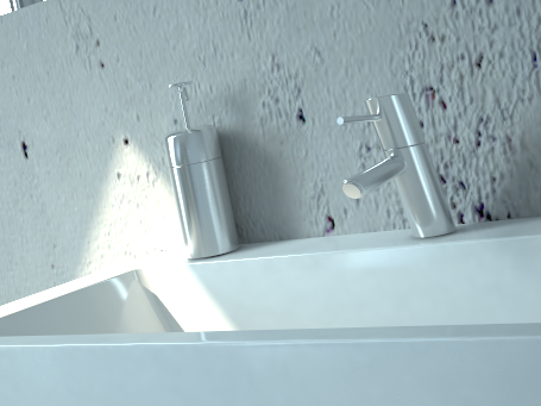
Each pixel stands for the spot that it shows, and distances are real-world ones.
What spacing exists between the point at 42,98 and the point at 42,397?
0.59m

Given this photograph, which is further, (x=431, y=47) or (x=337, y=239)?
(x=337, y=239)

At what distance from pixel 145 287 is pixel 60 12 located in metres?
0.37

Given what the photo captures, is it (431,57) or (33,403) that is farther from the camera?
(431,57)

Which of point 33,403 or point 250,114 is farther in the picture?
point 250,114

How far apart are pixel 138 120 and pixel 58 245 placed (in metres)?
0.23

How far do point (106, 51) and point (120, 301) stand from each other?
1.03 feet

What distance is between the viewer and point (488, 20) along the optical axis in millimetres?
1000

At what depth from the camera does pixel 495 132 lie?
1.02m

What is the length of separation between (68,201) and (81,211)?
0.03 m

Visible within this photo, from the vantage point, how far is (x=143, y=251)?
1.30 m

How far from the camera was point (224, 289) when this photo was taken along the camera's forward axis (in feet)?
3.73

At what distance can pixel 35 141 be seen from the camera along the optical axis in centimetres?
137

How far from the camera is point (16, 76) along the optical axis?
1371 mm

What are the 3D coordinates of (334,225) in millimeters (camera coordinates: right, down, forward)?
(68, 24, 1138)

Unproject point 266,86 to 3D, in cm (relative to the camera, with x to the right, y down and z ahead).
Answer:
(0, -13, 115)

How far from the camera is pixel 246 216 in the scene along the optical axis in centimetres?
120

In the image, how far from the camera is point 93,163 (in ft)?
4.34

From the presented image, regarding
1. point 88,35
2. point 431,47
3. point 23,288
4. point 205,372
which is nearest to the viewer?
point 205,372

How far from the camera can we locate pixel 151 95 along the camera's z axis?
1247 millimetres

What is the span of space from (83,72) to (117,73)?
56mm

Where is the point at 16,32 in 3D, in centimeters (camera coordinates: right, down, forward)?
(-33, -22, 136)

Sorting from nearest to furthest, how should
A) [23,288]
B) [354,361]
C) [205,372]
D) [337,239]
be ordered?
1. [354,361]
2. [205,372]
3. [337,239]
4. [23,288]
